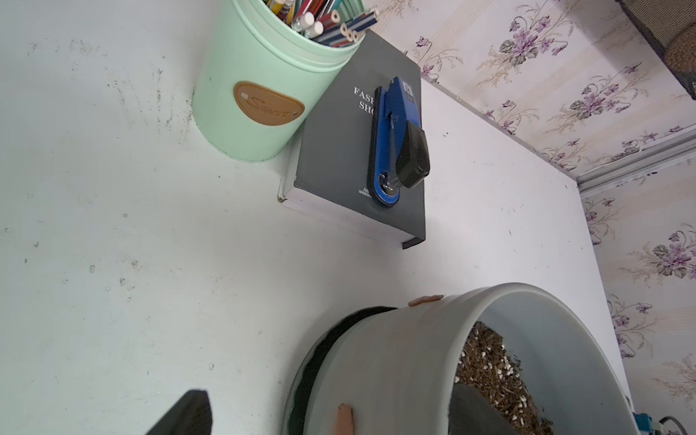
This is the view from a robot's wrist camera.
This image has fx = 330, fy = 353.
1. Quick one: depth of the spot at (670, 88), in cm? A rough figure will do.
64
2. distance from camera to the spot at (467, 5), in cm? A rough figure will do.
52
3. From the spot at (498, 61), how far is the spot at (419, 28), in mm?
163
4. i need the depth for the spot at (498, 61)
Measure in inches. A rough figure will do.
24
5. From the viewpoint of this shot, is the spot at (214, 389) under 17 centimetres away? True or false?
false
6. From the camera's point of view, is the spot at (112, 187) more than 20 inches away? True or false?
false
